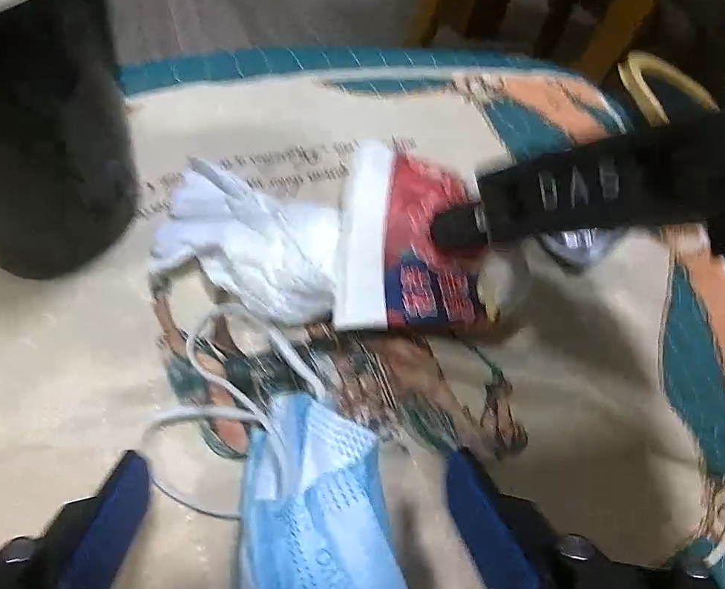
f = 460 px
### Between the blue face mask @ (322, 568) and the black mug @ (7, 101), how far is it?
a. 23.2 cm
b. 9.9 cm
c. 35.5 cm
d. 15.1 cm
d

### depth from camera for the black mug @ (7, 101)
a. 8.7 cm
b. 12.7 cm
a

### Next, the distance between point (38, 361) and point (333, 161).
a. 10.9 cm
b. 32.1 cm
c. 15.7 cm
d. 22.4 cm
c

